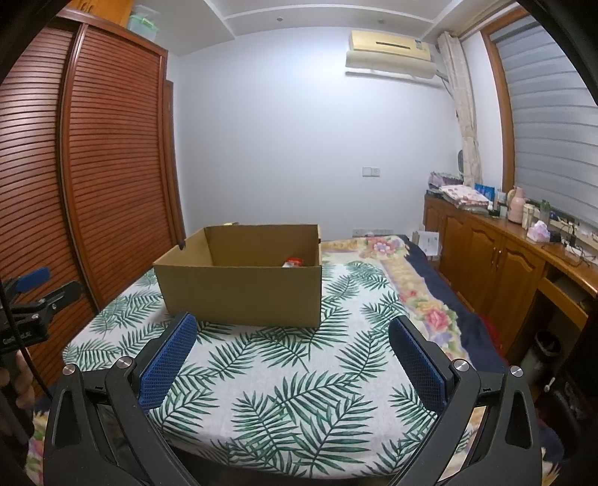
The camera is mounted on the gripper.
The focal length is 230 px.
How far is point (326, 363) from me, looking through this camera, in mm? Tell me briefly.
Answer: 312 millimetres or so.
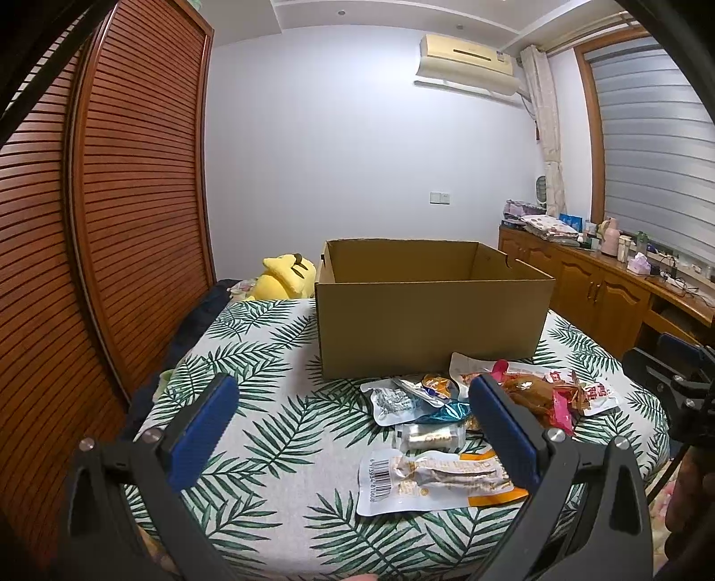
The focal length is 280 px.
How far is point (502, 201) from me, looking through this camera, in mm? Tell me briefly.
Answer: 2061 millimetres or so.
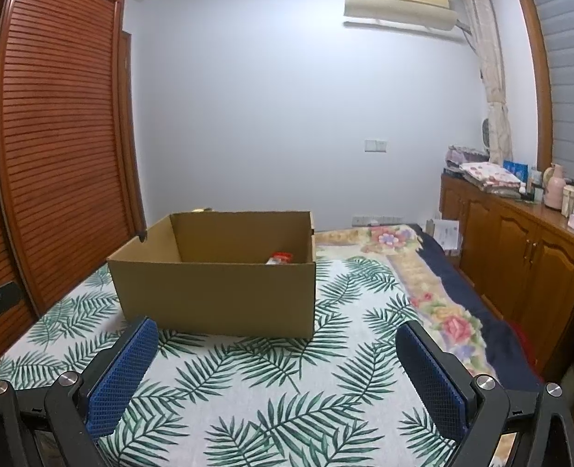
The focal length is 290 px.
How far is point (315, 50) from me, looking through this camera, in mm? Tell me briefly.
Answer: 1821 millimetres or so.
